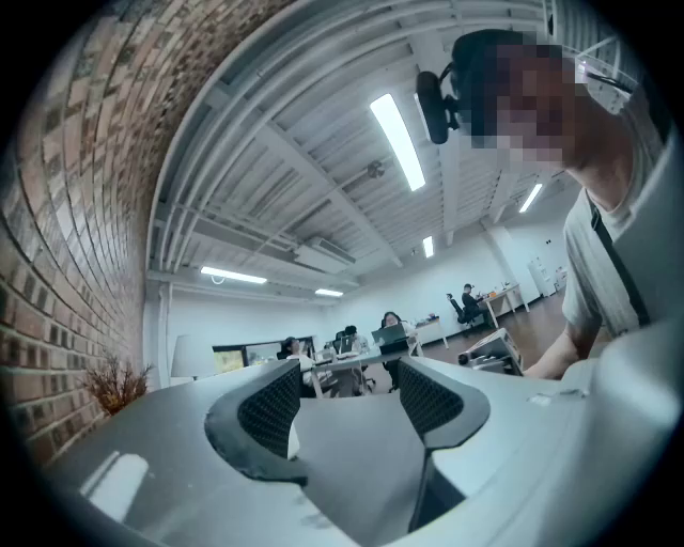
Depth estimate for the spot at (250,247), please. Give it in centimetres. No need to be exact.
Maybe 241 centimetres.
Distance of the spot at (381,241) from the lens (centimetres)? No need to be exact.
The spot at (381,241) sits about 329 centimetres away.
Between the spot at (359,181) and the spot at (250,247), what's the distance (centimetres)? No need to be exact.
Approximately 196 centimetres.
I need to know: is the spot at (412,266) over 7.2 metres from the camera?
No.
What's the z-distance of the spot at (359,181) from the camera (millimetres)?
2008 millimetres.
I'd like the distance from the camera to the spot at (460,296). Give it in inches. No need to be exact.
Approximately 140 inches.
